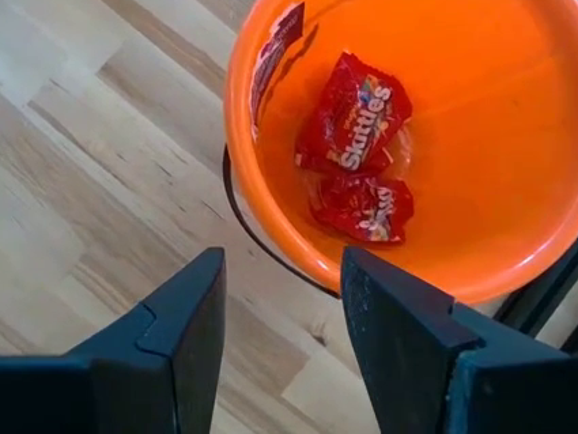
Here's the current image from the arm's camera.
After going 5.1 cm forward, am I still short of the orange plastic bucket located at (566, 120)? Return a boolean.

True

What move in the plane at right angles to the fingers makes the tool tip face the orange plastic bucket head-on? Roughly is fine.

14 cm to the right / 1 cm up

